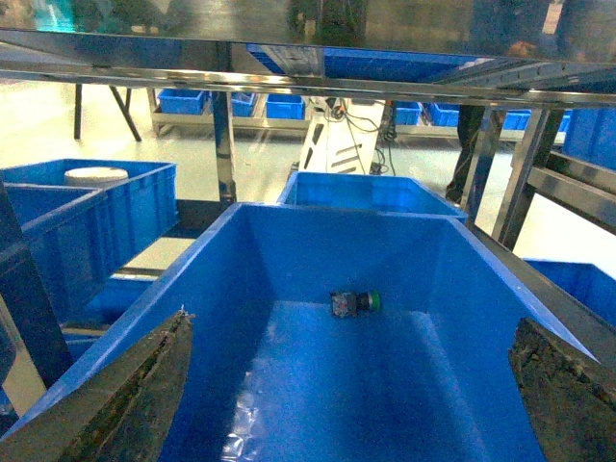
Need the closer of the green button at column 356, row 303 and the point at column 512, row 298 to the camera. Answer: When the green button at column 356, row 303 and the point at column 512, row 298 are compared by distance to the camera, the closer is the point at column 512, row 298.
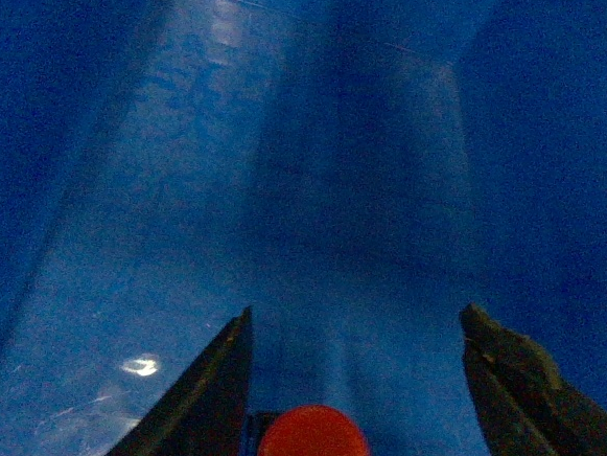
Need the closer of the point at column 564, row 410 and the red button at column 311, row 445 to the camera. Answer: When the point at column 564, row 410 and the red button at column 311, row 445 are compared by distance to the camera, the closer is the point at column 564, row 410.
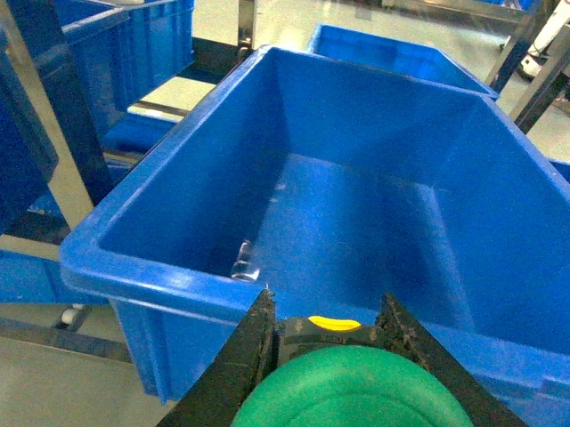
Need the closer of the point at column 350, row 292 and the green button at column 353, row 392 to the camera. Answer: When the point at column 350, row 292 and the green button at column 353, row 392 are compared by distance to the camera, the closer is the green button at column 353, row 392.
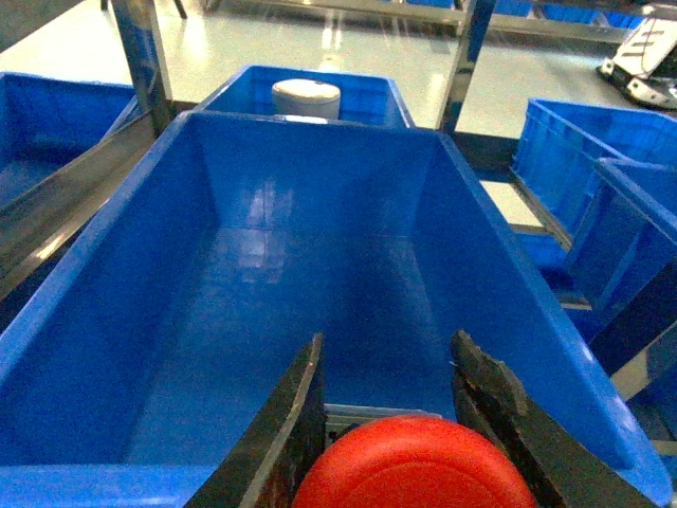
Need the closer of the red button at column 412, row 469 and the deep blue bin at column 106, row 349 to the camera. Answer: When the red button at column 412, row 469 and the deep blue bin at column 106, row 349 are compared by distance to the camera, the closer is the red button.
